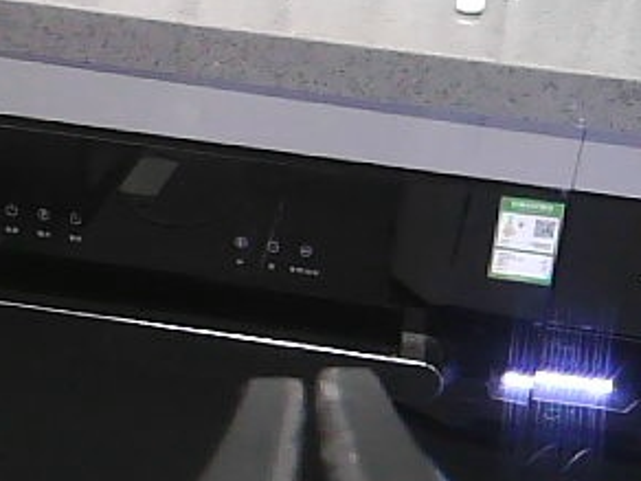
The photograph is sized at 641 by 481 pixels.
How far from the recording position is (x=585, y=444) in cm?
85.7

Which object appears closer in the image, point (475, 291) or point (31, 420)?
point (475, 291)

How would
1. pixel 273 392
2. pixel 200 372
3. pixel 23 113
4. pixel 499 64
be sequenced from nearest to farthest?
pixel 273 392 < pixel 499 64 < pixel 23 113 < pixel 200 372

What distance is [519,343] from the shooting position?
825 millimetres

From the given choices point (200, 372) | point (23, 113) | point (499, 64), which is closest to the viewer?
point (499, 64)

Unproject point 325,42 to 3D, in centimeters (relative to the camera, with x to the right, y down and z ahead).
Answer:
(0.3, -13.3, 73.1)

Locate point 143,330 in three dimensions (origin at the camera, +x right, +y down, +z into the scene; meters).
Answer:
(-0.133, 0.068, 0.825)

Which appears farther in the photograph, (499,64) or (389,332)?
(389,332)

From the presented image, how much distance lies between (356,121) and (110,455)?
0.35m

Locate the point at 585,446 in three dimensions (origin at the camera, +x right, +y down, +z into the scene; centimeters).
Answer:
(20.2, 15.8, 85.7)

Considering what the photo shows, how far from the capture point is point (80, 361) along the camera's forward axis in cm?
86.3

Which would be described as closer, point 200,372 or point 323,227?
point 323,227

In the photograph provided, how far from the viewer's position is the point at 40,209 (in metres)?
0.82

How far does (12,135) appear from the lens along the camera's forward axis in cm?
79.4

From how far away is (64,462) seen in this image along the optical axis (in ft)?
2.98

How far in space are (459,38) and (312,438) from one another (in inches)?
27.04

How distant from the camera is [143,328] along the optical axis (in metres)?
0.82

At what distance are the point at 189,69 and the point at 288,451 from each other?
671 mm

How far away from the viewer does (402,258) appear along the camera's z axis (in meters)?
0.81

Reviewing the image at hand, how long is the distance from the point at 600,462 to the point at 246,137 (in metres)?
0.37

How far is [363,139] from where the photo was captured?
30.18 inches

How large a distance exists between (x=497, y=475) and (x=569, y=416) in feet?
0.25

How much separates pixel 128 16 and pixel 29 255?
21.1 cm
